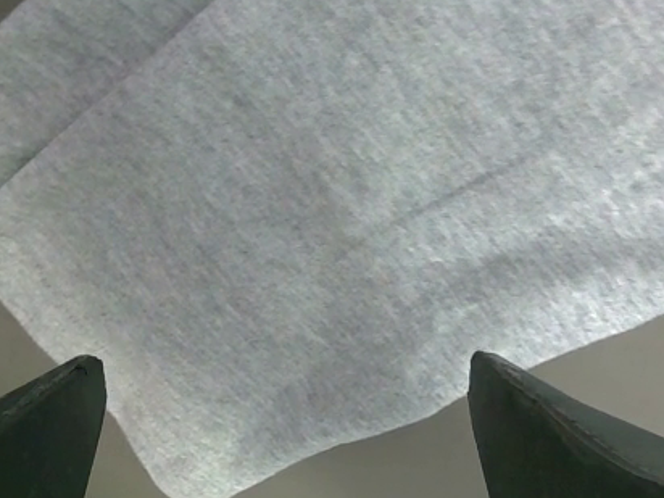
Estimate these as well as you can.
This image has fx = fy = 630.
[request] Check: point (x=576, y=0) nearer than 110 millimetres to camera? Return a boolean.
[reply] False
[request] What's the distance from my viewpoint to point (x=16, y=447), in millimeters?
[reply] 97
[request] Identify whichever of point (x=297, y=261) and point (x=584, y=76) lies farther from the camera.
[reply] point (x=297, y=261)
[request] Camera distance of point (x=419, y=481), in millimeters?
[reply] 231
[request] Is point (x=53, y=41) nearer to the camera than point (x=81, y=363), or the other way round?
[reply] point (x=81, y=363)
